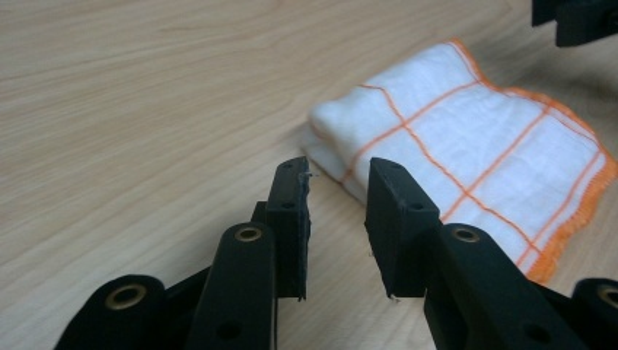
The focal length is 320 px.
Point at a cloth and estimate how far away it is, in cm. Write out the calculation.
Location: (512, 165)
Edge pixels: (355, 87), (581, 225)
Apparent size = √((581 - 355)² + (225 - 87)²) = 265 px
Actual size ≈ 12.4 cm
Distance from the camera = focal length × actual size / apparent size = 320 × 12.4 / 265 = 15.0 cm
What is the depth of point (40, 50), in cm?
17.8
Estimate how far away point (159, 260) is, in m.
0.125
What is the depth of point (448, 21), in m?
0.278
